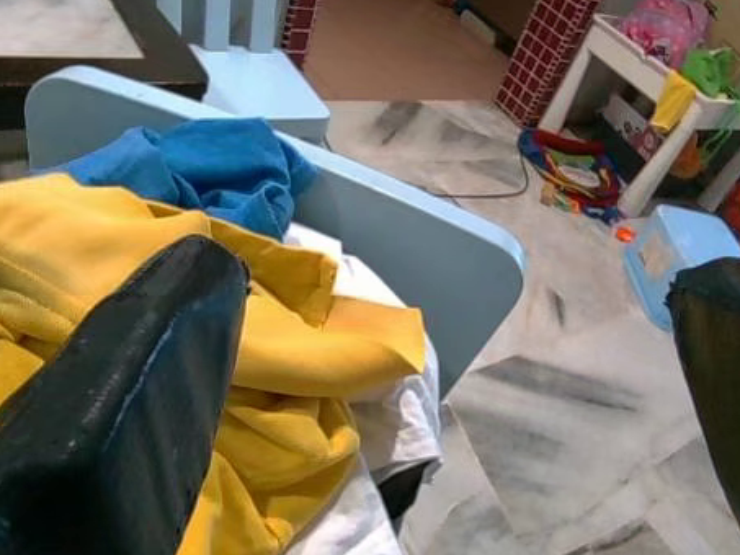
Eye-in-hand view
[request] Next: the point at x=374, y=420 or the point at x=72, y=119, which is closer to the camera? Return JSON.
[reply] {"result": "point at x=374, y=420"}
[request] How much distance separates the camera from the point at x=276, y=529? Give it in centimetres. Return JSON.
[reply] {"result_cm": 26.0}
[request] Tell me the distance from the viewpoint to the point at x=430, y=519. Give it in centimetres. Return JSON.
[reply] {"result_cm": 100.7}
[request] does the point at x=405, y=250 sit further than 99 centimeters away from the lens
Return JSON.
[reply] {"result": false}
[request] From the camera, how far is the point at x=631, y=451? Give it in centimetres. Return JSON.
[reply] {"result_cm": 120.6}
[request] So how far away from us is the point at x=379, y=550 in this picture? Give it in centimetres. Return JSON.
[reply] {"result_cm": 29.1}
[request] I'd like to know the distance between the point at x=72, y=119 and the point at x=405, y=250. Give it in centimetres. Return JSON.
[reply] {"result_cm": 24.6}
